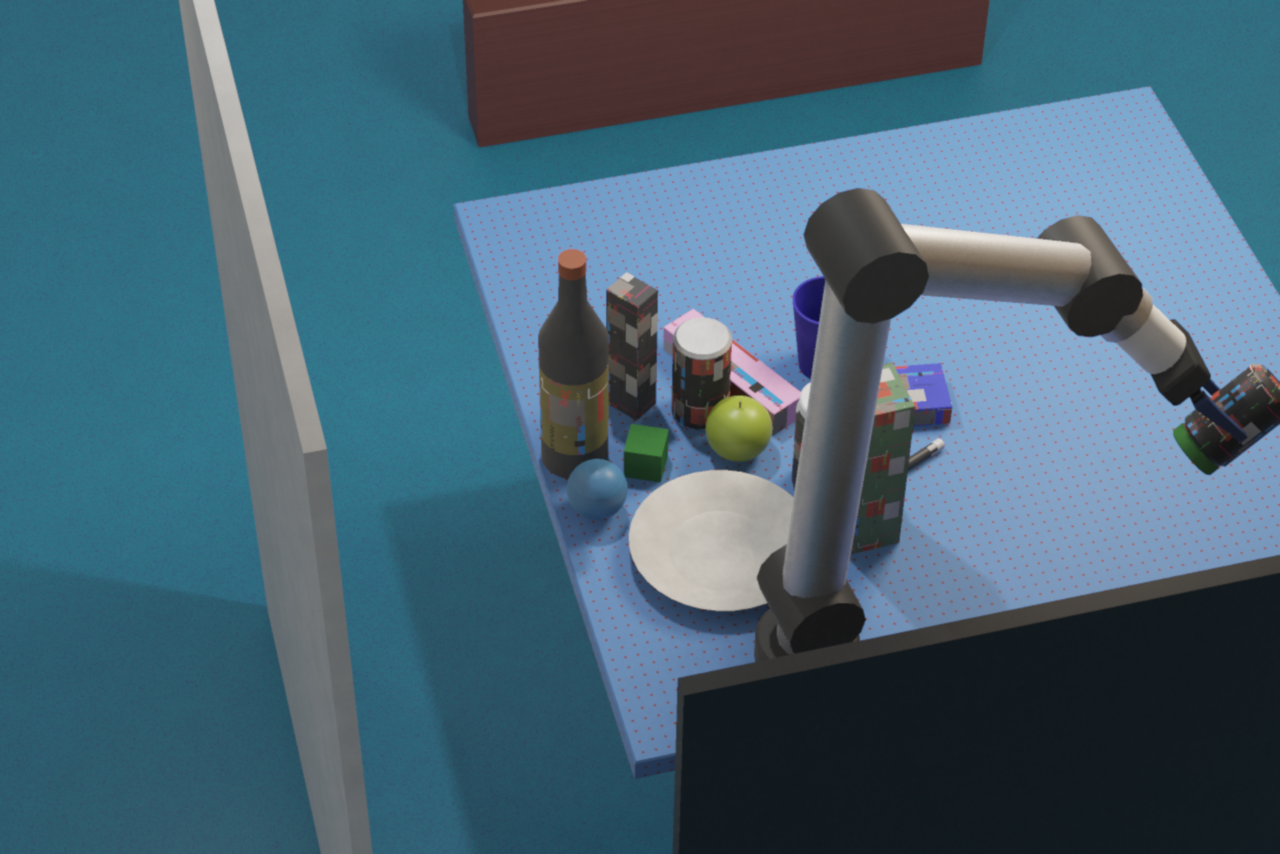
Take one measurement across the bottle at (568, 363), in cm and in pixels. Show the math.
Actual span ≈ 7.4 cm
Opposite edges: (539, 364), (608, 362)
Span in the image = √((608 - 539)² + (364 - 362)²) = 69 px
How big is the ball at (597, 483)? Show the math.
Actual span ≈ 6.5 cm
Opposite edges: (597, 459), (597, 519)
Span in the image = 519 - 459 = 60 px
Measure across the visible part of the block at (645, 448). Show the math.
Actual span ≈ 5.9 cm
Opposite edges: (641, 479), (649, 427)
Span in the image = √((649 - 641)² + (479 - 427)²) = 53 px
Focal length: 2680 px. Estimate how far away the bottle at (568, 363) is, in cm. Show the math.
Distance = focal length · actual span / span in the image = 2680 · 7.4 / 69 = 287.4 cm
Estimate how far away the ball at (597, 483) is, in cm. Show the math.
Distance = focal length · actual span / span in the image = 2680 · 6.5 / 60 = 290.3 cm
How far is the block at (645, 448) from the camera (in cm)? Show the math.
Distance = focal length · actual span / span in the image = 2680 · 5.9 / 53 = 298.3 cm
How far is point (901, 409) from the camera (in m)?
2.773
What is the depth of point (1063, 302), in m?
2.631
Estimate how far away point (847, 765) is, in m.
2.478
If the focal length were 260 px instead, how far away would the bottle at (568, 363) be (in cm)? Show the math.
Distance = focal length · actual span / span in the image = 260 · 7.4 / 69 = 27.9 cm
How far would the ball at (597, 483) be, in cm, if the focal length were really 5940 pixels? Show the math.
Distance = focal length · actual span / span in the image = 5940 · 6.5 / 60 = 643.5 cm
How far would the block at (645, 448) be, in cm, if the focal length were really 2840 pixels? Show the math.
Distance = focal length · actual span / span in the image = 2840 · 5.9 / 53 = 316.2 cm
